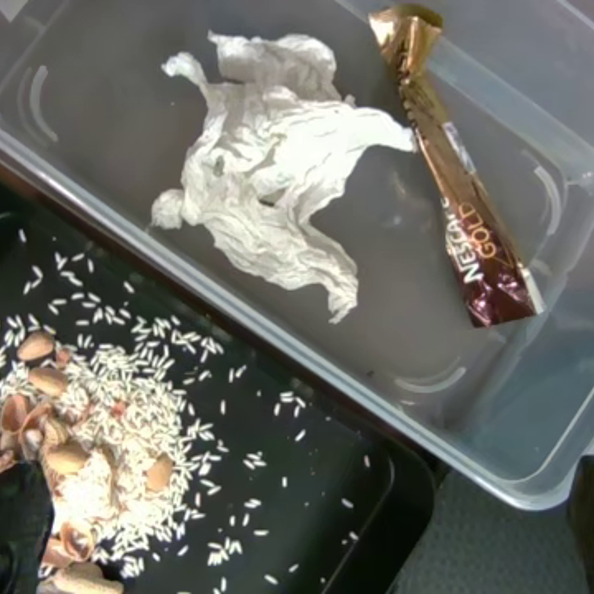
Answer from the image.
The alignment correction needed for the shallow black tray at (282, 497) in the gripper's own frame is 2cm left and 14cm down.
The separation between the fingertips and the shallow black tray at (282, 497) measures 20cm.
